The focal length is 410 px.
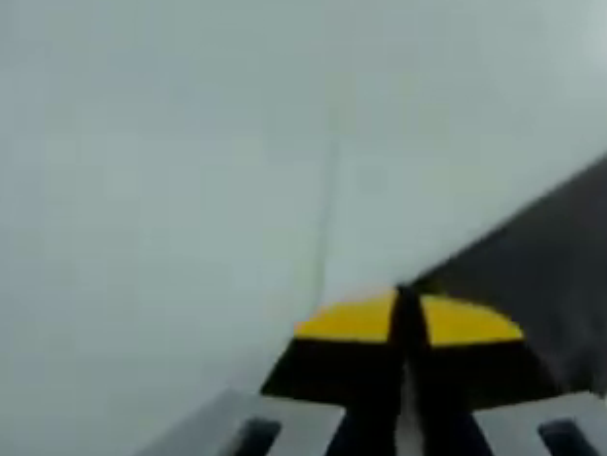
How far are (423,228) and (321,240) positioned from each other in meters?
0.04

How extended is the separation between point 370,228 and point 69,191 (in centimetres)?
11.5

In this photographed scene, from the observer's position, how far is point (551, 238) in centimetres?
15.7

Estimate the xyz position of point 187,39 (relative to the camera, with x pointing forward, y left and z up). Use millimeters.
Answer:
(170, 56, 80)

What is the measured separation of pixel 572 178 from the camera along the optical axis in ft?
0.58

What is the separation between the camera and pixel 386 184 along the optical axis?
0.542 feet

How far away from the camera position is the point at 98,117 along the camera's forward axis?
0.489 ft

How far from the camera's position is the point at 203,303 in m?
0.14

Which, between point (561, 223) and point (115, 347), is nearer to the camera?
point (115, 347)

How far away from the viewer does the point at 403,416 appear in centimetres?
12.9

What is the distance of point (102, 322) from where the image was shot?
0.13m

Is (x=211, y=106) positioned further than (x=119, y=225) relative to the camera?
Yes

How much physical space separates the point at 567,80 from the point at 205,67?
0.22 m

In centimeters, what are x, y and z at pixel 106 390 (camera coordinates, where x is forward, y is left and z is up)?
(11.9, 6.7, -5.6)

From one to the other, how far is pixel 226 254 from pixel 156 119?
6.0 centimetres

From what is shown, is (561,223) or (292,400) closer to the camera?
(292,400)

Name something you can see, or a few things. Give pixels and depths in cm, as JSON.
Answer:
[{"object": "grey sleeve", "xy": [602, 262], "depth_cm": 15.6}]

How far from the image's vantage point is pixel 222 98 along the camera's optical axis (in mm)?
164
